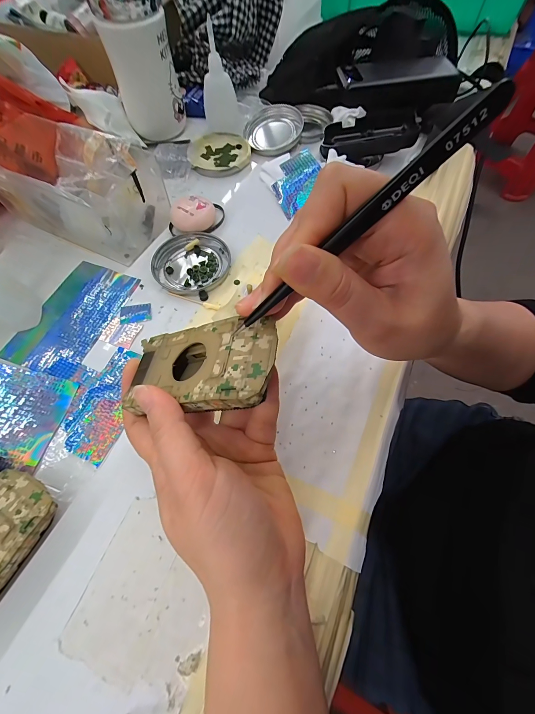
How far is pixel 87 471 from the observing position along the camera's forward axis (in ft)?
0.75

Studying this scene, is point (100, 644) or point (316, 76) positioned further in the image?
point (316, 76)

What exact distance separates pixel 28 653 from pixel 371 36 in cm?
81.7

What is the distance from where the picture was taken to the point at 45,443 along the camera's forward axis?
0.777 ft

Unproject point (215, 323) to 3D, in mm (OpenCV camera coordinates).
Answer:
(-30, -19, 172)

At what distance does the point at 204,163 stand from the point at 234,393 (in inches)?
14.89

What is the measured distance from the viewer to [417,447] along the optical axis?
0.37 meters

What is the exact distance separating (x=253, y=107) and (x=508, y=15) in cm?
48.2

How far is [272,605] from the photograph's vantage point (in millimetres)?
128

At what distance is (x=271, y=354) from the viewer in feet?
0.47

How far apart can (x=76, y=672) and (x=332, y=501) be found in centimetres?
18.4

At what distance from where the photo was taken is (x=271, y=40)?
18.29 inches

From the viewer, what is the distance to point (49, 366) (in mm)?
265

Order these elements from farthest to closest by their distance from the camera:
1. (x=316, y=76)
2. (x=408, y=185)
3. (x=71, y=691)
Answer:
(x=316, y=76) → (x=71, y=691) → (x=408, y=185)

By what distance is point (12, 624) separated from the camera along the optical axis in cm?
19.3

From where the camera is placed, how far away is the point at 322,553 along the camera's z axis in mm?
197

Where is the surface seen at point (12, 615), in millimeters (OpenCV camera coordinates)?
(-165, 167, 194)

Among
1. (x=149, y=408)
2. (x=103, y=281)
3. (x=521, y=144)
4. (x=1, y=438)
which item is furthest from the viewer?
(x=521, y=144)

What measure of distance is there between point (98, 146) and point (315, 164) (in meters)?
0.23

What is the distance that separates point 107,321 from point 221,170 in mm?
240

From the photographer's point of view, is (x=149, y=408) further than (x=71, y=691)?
No

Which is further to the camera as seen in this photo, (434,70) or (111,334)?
(434,70)

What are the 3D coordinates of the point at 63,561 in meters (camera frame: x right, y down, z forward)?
(-0.138, 0.139, 0.204)
